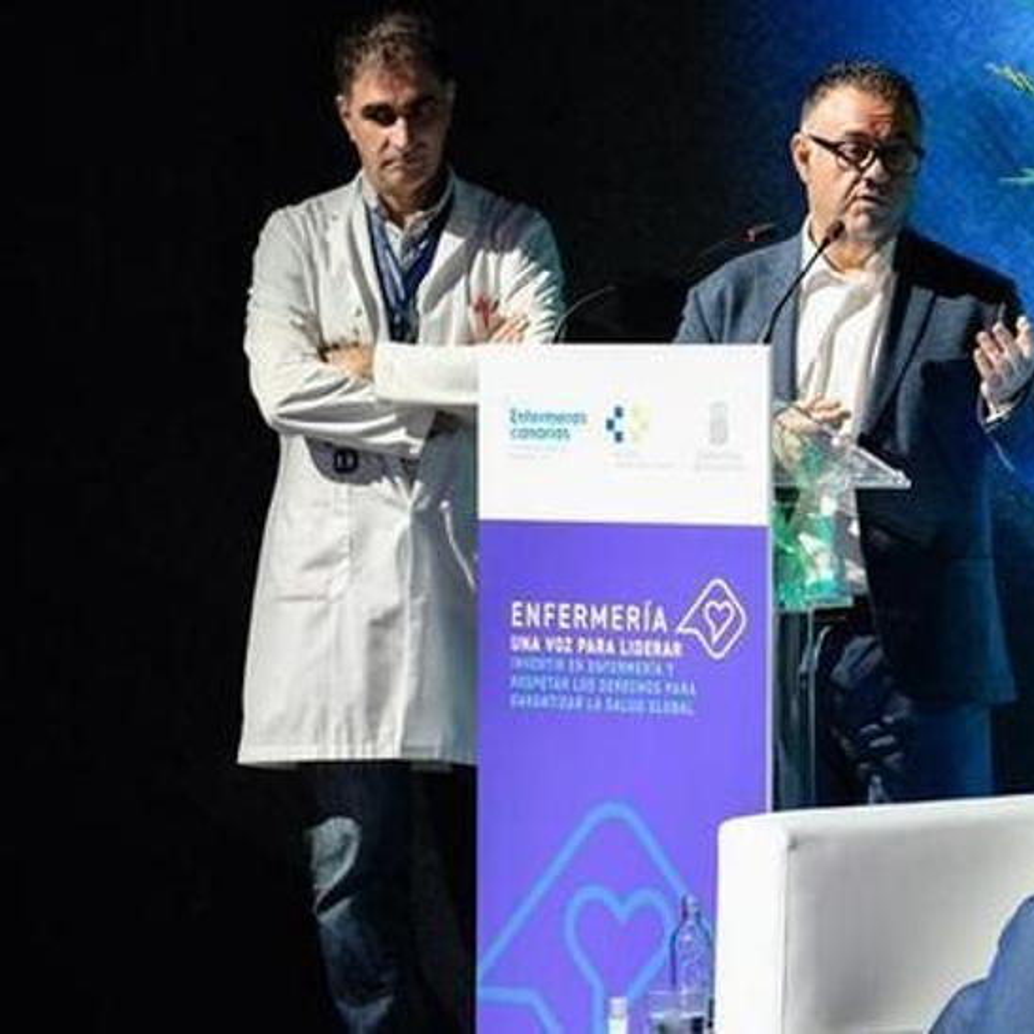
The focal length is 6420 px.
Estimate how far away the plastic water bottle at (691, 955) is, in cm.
998.7
